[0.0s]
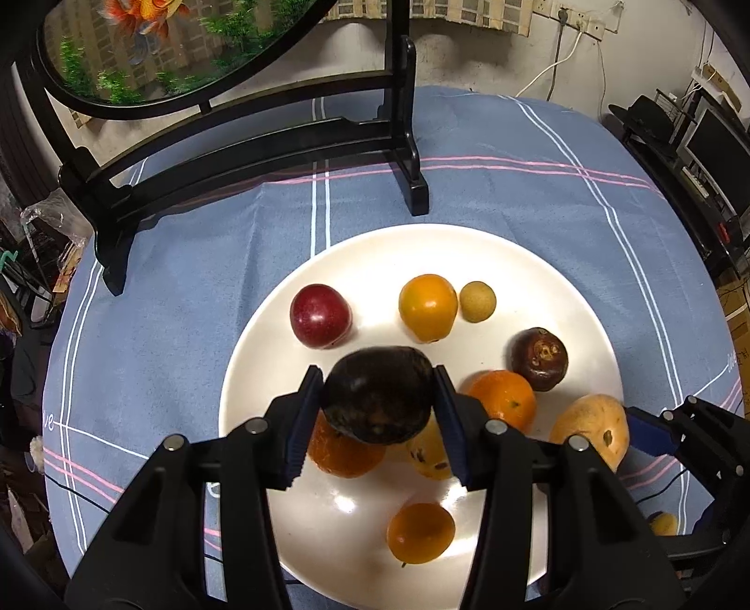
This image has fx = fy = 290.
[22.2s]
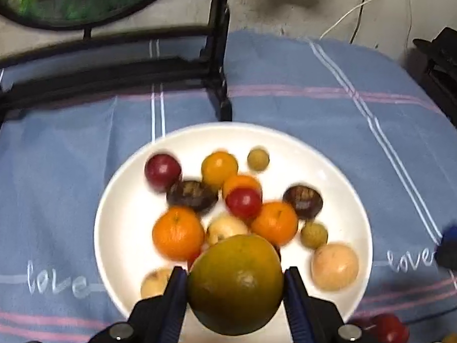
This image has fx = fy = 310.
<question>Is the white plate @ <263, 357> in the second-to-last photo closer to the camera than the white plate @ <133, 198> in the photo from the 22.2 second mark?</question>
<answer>Yes</answer>
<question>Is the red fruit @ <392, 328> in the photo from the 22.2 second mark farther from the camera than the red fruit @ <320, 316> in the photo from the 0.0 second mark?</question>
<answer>Yes</answer>
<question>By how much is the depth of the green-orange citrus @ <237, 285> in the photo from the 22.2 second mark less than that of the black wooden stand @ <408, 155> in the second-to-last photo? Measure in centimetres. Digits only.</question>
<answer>12.6</answer>
